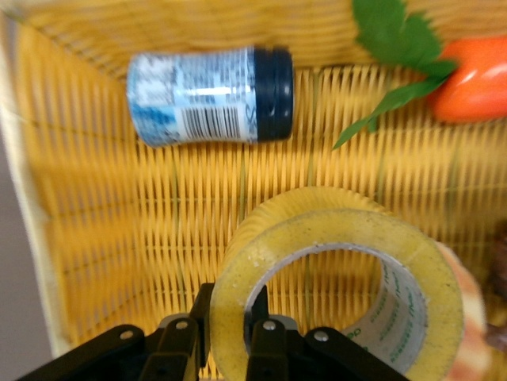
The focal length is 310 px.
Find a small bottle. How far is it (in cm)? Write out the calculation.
Pixel: (210, 95)
Edges: (128, 99), (292, 93)
Span in the image = √((292 − 128)² + (99 − 93)²) = 164 px
Actual span ≈ 7.8 cm
Distance = focal length × actual span ÷ span in the image = 310 × 7.8 ÷ 164 = 14.7 cm
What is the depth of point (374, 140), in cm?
19.0
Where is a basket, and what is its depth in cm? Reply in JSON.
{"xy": [119, 238], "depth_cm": 19.8}
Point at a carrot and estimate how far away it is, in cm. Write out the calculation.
Pixel: (475, 78)
Edges: (467, 39), (467, 121)
Span in the image = 121 − 39 = 82 px
Actual span ≈ 4.0 cm
Distance = focal length × actual span ÷ span in the image = 310 × 4.0 ÷ 82 = 15.1 cm
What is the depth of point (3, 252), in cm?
22.6
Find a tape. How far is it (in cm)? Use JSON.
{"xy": [341, 269], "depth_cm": 20.7}
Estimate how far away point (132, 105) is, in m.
0.14
